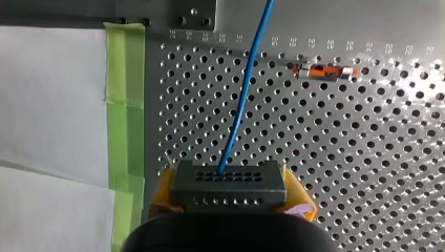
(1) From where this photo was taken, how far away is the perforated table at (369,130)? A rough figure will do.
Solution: 14 inches, roughly.
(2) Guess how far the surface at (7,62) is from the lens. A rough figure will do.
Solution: Its depth is about 17 inches.
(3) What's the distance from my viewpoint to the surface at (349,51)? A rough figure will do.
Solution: The depth is 14 inches.
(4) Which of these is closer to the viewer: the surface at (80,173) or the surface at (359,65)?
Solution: Closer: the surface at (359,65)
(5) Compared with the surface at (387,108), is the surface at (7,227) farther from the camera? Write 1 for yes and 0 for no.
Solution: 1
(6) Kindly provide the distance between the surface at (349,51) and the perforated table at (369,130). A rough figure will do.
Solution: Straight line: 4 inches.
